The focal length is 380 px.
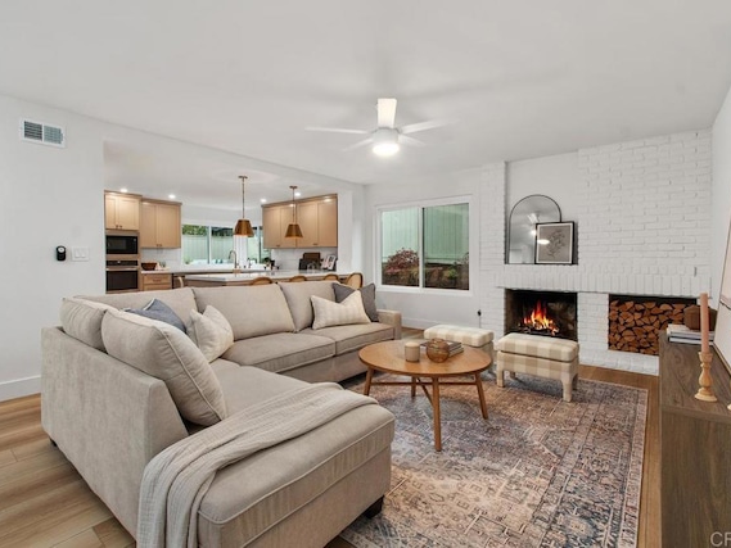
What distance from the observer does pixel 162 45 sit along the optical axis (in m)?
2.36

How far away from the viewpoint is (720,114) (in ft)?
10.9

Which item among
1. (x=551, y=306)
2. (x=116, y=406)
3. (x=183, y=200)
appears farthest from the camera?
(x=183, y=200)

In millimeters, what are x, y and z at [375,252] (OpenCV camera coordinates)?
(185, -390, 6824)

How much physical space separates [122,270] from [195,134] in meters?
3.62

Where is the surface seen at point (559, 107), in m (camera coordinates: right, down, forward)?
(1.67, -1.44, 3.28)

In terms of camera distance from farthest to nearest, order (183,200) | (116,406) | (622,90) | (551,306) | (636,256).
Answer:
1. (183,200)
2. (551,306)
3. (636,256)
4. (622,90)
5. (116,406)

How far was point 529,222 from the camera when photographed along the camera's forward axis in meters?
5.02

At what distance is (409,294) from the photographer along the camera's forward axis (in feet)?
20.9

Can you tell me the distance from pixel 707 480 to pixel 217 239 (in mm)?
9766

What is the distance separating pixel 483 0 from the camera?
194 cm

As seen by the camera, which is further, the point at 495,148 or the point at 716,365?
the point at 495,148

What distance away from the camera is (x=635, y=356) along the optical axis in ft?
14.0

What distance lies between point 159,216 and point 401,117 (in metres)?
5.97

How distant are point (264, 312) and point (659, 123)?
164 inches

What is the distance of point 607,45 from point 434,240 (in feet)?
13.0

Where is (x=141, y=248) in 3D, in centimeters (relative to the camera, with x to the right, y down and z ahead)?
(-437, -50, 748)

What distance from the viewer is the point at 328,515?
4.74ft

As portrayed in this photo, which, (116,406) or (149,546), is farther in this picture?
(116,406)

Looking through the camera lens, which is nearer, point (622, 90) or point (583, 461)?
point (583, 461)

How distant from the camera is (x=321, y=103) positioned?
3.18 metres

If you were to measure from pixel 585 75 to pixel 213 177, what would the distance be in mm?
5181

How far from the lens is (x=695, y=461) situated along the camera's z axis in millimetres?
1181
